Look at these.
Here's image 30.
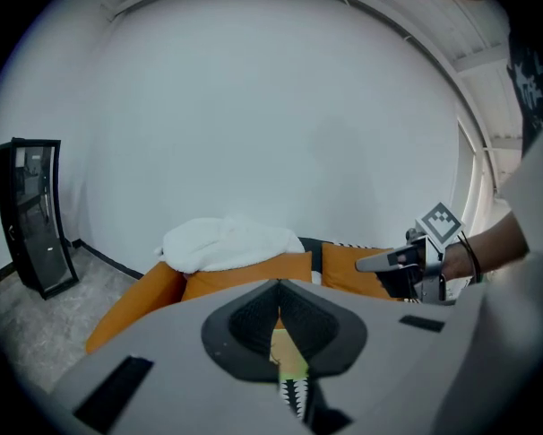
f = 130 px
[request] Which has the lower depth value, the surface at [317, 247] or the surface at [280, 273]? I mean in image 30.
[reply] surface at [280, 273]
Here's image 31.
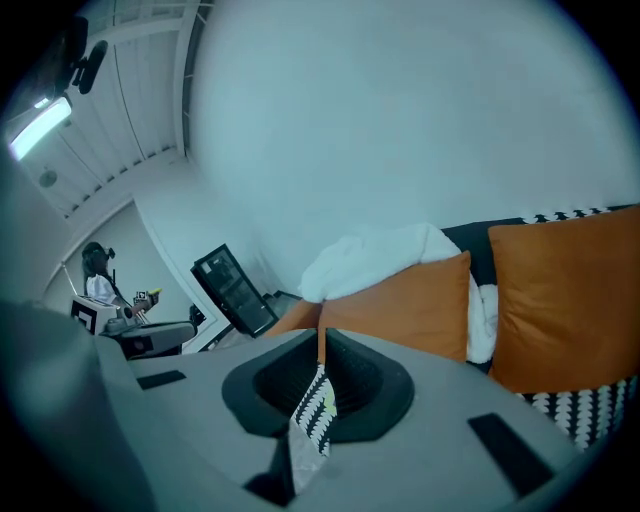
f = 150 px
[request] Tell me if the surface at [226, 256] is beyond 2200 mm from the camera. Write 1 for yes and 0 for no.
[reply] 0
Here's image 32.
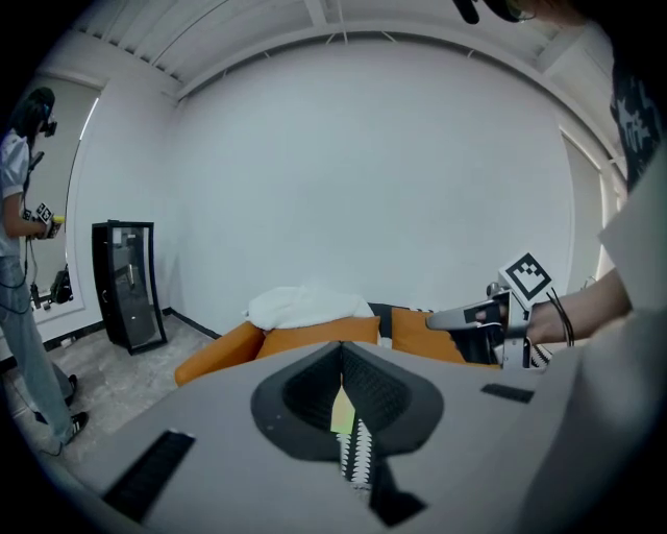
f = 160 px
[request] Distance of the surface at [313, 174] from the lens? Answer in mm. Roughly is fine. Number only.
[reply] 805
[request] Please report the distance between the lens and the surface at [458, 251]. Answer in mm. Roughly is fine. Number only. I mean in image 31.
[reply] 312
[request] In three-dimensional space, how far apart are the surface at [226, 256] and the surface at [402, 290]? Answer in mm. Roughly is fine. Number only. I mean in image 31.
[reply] 1551
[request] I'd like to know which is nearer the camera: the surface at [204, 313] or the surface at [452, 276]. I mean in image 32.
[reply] surface at [452, 276]
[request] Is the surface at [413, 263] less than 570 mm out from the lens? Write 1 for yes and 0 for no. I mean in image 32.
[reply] 0
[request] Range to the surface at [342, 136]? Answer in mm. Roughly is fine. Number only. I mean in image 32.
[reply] 740
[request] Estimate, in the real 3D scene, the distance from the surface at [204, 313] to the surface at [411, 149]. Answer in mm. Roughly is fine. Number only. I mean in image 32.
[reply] 1940
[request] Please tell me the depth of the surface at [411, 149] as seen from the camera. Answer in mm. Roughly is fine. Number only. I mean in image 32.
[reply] 674
